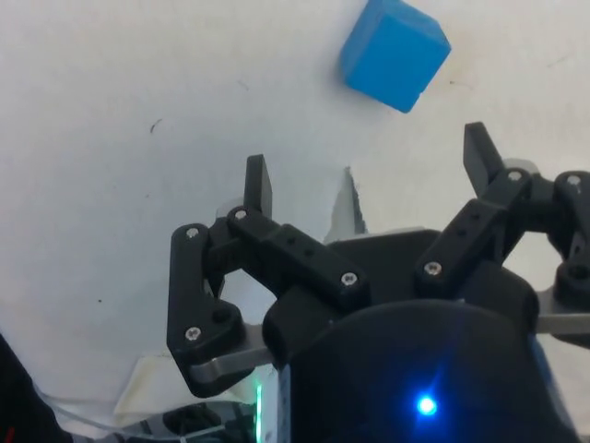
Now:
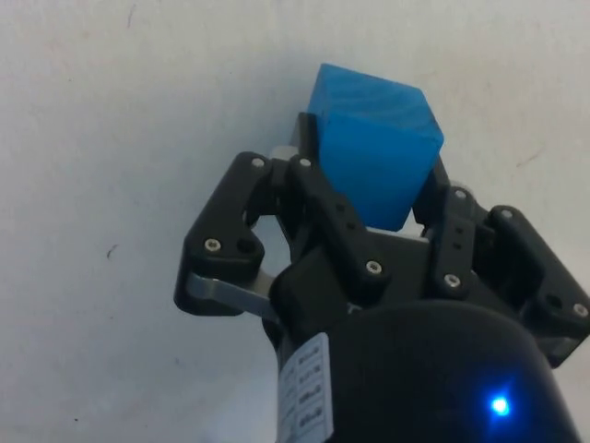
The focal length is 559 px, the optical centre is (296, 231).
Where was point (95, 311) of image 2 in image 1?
[132, 187]
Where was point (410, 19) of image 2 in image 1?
out of view
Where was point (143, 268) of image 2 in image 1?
[183, 146]
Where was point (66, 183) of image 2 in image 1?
[120, 49]
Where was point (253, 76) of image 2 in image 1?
out of view
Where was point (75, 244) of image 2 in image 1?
[121, 115]
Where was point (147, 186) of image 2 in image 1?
[197, 59]
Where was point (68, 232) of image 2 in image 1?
[116, 101]
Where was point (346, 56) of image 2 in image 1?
out of view
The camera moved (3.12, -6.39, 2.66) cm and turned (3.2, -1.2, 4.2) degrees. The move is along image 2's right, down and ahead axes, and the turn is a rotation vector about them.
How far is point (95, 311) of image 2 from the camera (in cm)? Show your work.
Match in image 1: (132, 187)
Lens distortion: small
With the camera's turn undone = (132, 187) rotated by (-3.2, 1.2, -4.2) degrees = (143, 230)
Parallax in y = 230 - 311 = -81 px
Pixels from centre = 230 - 231 = -1 px
Depth = (focal length * move down - pixels from centre * move ahead) / parallax = (559 * (-6.39) - (-1) * 2.66) / (-81) = (-3572.01 - (-2.66)) / (-81) = -3569.35 / (-81) = 44.1 cm
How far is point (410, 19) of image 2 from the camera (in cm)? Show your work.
Match in image 1: out of view, so can't triangulate
Estimated depth ~ 31.9 cm
